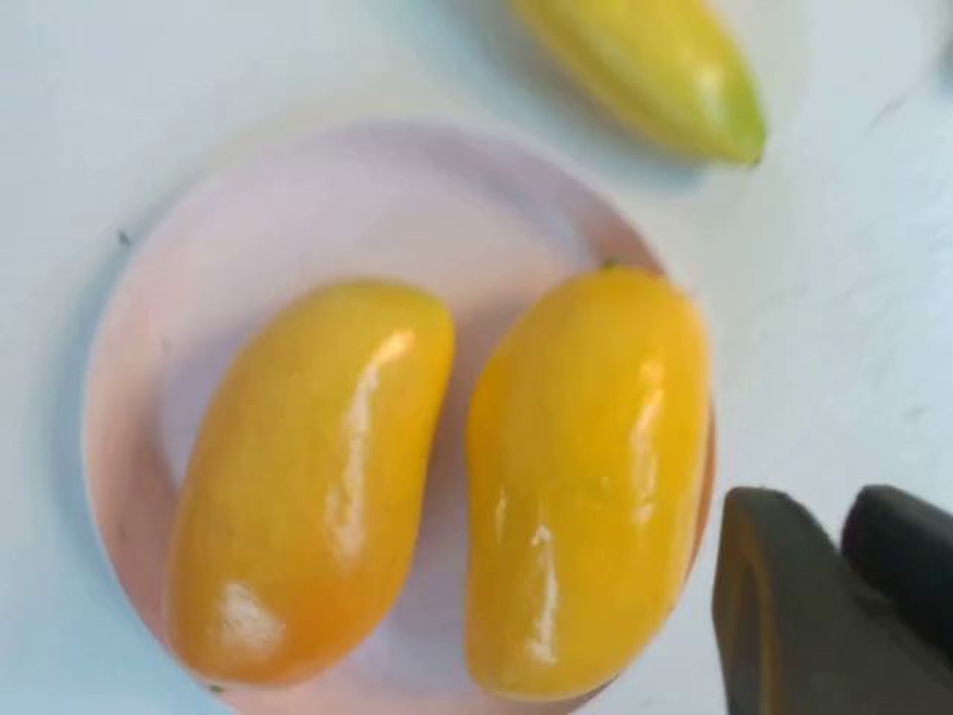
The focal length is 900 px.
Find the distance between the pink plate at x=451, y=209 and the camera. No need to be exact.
0.27 m.
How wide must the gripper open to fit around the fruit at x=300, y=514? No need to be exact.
0.07 m.
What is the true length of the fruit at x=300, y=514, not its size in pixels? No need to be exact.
0.11 m.
